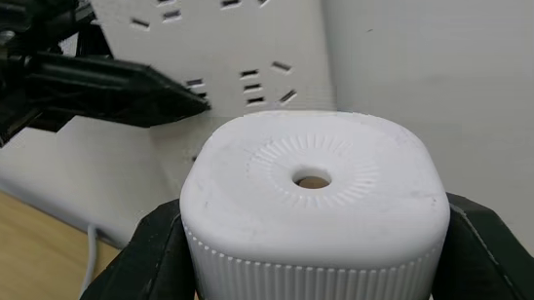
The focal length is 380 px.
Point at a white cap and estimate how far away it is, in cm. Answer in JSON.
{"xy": [315, 276], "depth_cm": 6.8}
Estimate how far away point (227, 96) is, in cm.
18.2
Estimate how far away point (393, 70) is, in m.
0.191
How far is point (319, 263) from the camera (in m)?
0.067
